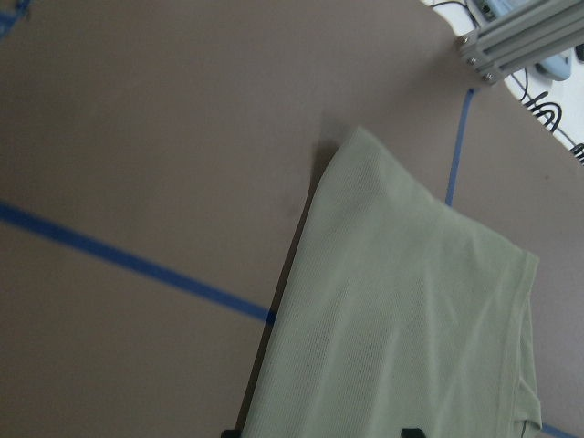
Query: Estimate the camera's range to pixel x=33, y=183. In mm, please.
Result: About 240mm from the camera.
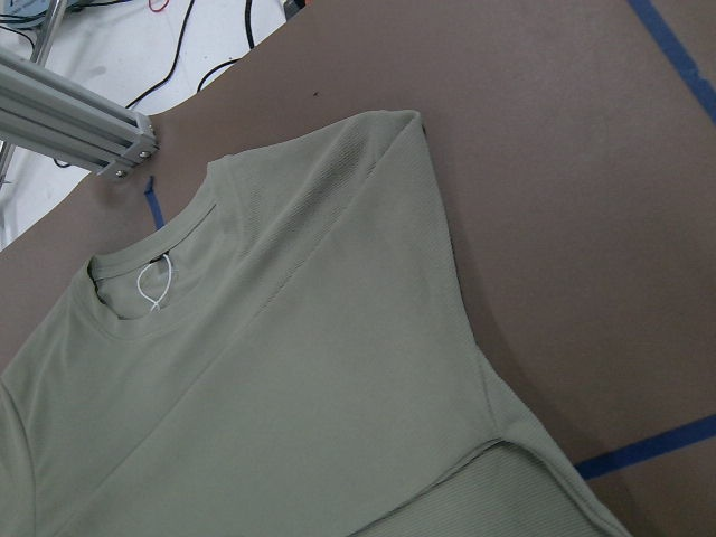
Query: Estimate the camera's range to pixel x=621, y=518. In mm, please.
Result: About 281mm from the camera.
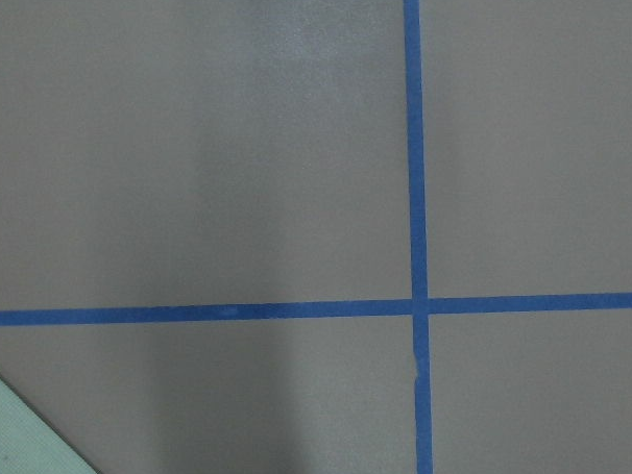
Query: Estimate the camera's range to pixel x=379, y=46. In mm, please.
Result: About 306mm from the camera.
